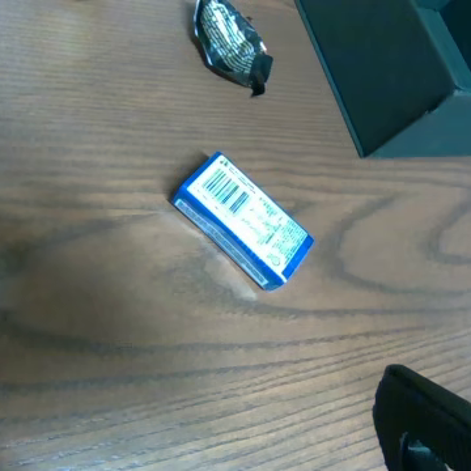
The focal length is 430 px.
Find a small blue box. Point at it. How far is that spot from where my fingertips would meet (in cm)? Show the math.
Where the fingertips would meet: at (173, 386), depth ~ 9.5 cm
Small blue box: at (228, 207), depth ~ 23.0 cm
Ahead = object depth - fingertip depth = 23.0 - 9.5 = 13.5 cm
Right of the fingertips ~ 2.8 cm
Down from the fingertips ~ -4.9 cm
Straight-line distance = sqrt(ahead**2 + right**2 + down**2) = sqrt(13.5**2 + 2.8**2 + (-4.9)**2) = 14.6 cm
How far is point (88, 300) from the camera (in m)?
0.21
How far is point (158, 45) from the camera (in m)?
0.29
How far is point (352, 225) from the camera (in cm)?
28.9
